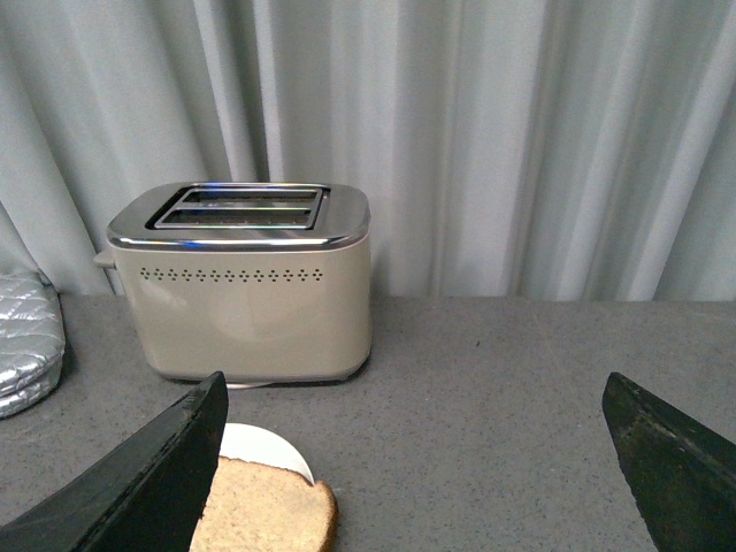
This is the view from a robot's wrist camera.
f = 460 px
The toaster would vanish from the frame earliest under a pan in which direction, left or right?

Right

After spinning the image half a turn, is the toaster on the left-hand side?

No

